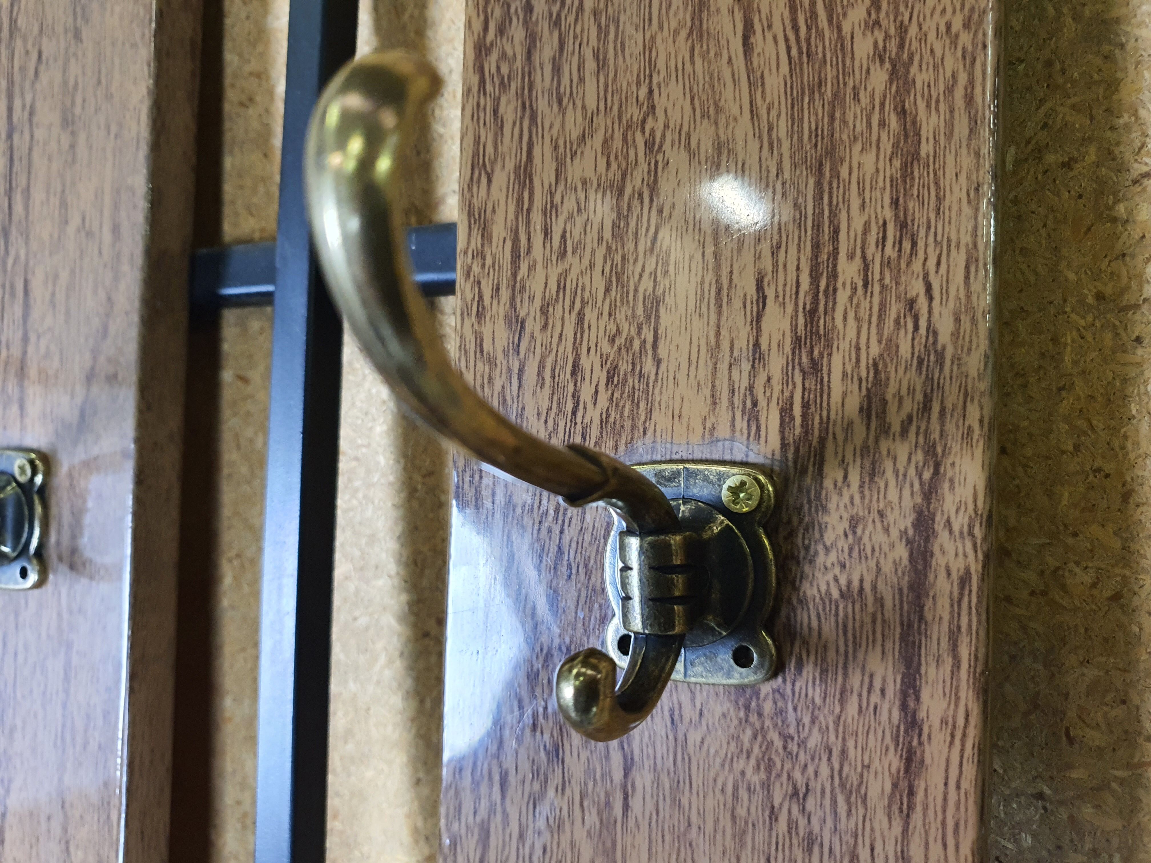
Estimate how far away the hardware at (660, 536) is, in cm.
12.3
